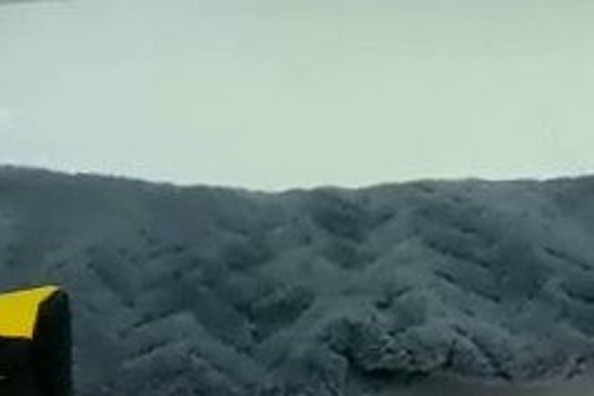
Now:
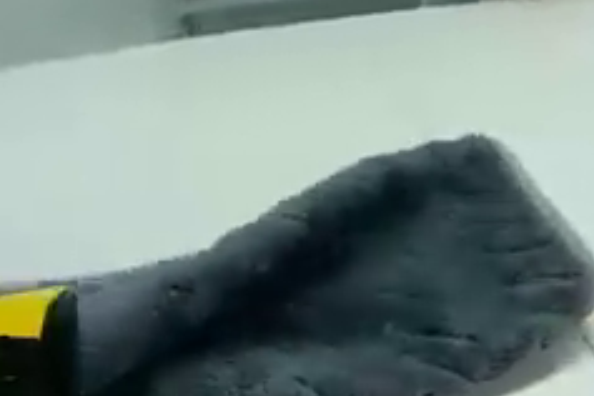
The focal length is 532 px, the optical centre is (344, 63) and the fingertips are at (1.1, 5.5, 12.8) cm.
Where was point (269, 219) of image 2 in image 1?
[399, 190]
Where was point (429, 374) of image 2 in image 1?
[585, 342]
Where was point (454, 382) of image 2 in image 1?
out of view
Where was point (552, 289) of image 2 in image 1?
out of view
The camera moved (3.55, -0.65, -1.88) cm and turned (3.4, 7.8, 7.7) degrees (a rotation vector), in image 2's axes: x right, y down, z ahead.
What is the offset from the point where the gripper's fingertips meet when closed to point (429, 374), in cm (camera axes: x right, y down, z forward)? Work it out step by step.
Same point in image 1: (585, 342)
Lens distortion: too large to triangulate
Depth: about 17.2 cm
Right of the camera: about 3.2 cm
Down from the camera: about 11.6 cm
From the fingertips = (right, down, depth) - fingertips = (3.2, 11.6, 17.2) - (1.1, 5.5, 12.8) = (2.1, 6.1, 4.4) cm
Would closing now pinch that exact spot? no
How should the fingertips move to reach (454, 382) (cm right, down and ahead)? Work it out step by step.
Same point in image 1: out of view, so can't triangulate
Depth: about 17.3 cm
Right of the camera: about 4.2 cm
Down from the camera: about 12.1 cm
From the fingertips = (right, down, depth) - fingertips = (4.2, 12.1, 17.3) - (1.1, 5.5, 12.8) = (3.1, 6.6, 4.5) cm
Would closing now pinch that exact spot? no
